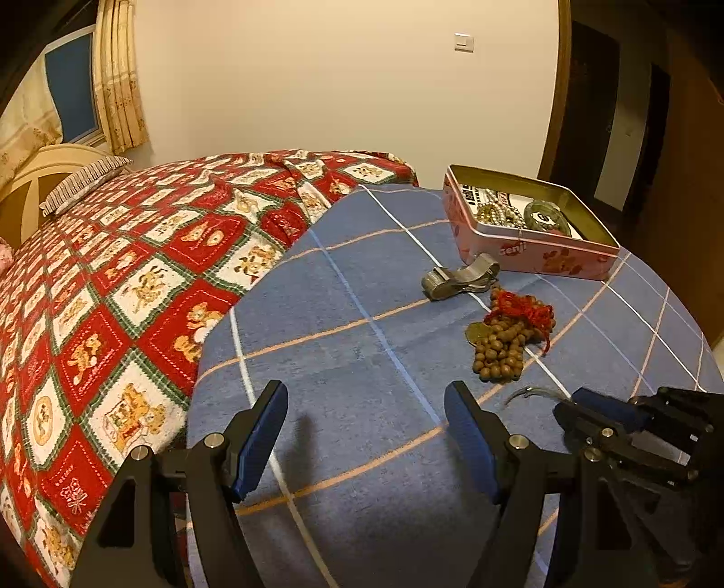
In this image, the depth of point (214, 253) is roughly 258 mm.
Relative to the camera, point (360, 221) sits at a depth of 280 mm.
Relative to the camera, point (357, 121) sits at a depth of 1203 mm.
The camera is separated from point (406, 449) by 133 mm.
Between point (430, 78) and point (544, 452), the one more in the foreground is point (544, 452).
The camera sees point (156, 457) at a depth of 64 mm.
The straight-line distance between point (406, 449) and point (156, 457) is 117 mm.
